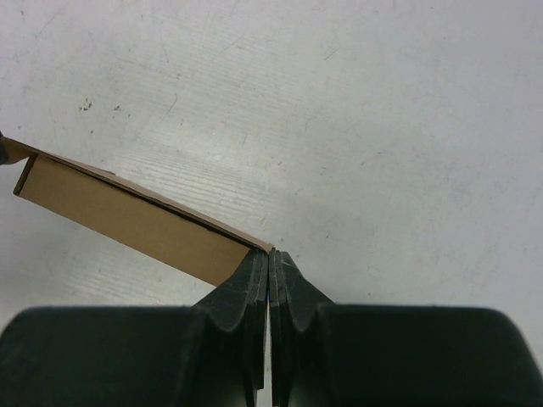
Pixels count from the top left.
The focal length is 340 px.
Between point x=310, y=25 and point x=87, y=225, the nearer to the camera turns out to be point x=87, y=225.
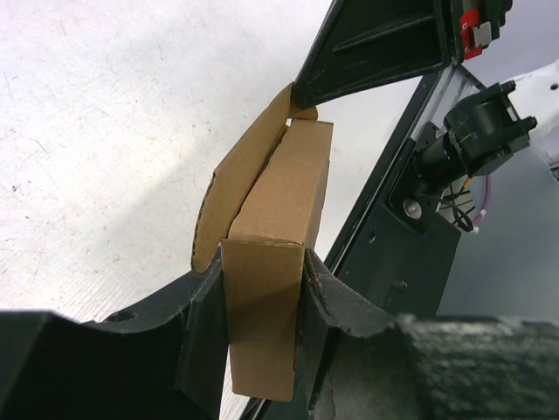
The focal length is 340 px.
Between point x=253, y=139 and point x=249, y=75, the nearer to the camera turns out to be point x=253, y=139.
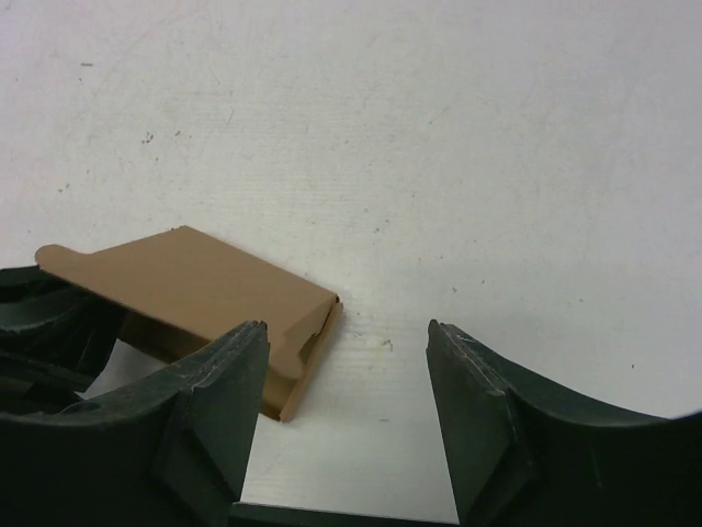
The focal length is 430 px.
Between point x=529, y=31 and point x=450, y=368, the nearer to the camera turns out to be point x=450, y=368.
